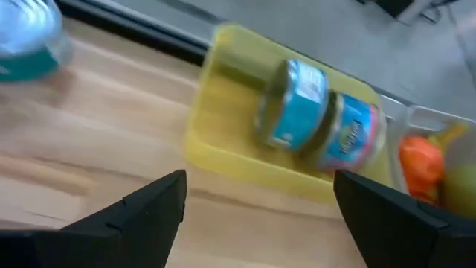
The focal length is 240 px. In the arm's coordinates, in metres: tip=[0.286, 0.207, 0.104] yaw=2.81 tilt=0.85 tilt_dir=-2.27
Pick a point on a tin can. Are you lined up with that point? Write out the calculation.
Tin can: at (293, 106)
Spot straight below the gripper: (200, 210)
Error right in the image ≈ 0.052 m
Error up in the image ≈ 0.073 m
Image right, in the arm's axes = (cos(yaw), sin(yaw)) = (cos(2.81), sin(2.81)) = (-0.946, 0.326)
Image up, in the arm's axes = (-sin(yaw), cos(yaw)) = (-0.326, -0.946)
Move = error right · image right + error up · image up = 0.052 · (-0.946, 0.326) + 0.073 · (-0.326, -0.946) = (-0.073, -0.052) m
New position = tip + move = (0.286, 0.207) + (-0.073, -0.052) = (0.213, 0.155) m
Distance to move = √((-0.073)² + (-0.052)²) = 0.090 m
Lined up (within 0.02 m)? 0.090 ≥ 0.02, so no
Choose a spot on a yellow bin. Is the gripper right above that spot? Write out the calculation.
Yellow bin: at (217, 126)
Spot straight below the gripper: (200, 210)
Error right in the image ≈ 0.012 m
Error up in the image ≈ 0.084 m
Image right, in the arm's axes = (cos(yaw), sin(yaw)) = (cos(2.81), sin(2.81)) = (-0.946, 0.326)
Image up, in the arm's axes = (-sin(yaw), cos(yaw)) = (-0.326, -0.946)
Move = error right · image right + error up · image up = 0.012 · (-0.946, 0.326) + 0.084 · (-0.326, -0.946) = (-0.039, -0.076) m
New position = tip + move = (0.286, 0.207) + (-0.039, -0.076) = (0.247, 0.131) m
Distance to move = √((-0.039)² + (-0.076)²) = 0.085 m
Lined up (within 0.02 m)? 0.085 ≥ 0.02, so no
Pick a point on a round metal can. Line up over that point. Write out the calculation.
Round metal can: at (35, 45)
Spot straight below the gripper: (200, 210)
Error right in the image ≈ -0.146 m
Error up in the image ≈ 0.116 m
Image right, in the arm's axes = (cos(yaw), sin(yaw)) = (cos(2.81), sin(2.81)) = (-0.946, 0.326)
Image up, in the arm's axes = (-sin(yaw), cos(yaw)) = (-0.326, -0.946)
Move = error right · image right + error up · image up = -0.146 · (-0.946, 0.326) + 0.116 · (-0.326, -0.946) = (0.100, -0.157) m
New position = tip + move = (0.286, 0.207) + (0.100, -0.157) = (0.386, 0.050) m
Distance to move = √(0.100² + (-0.157)²) = 0.186 m
Lined up already (within 0.02 m)? 0.186 ≥ 0.02, so no
